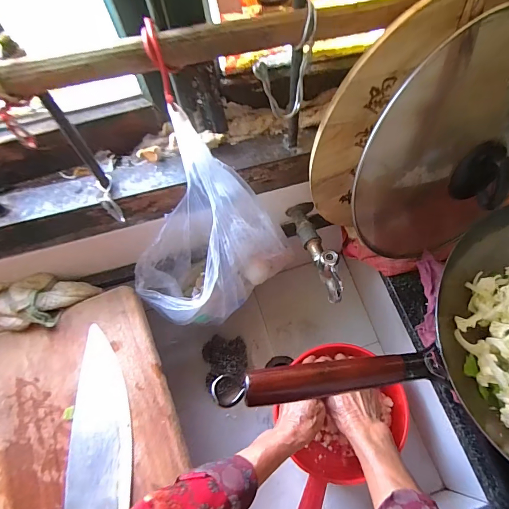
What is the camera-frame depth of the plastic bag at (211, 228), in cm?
46.1
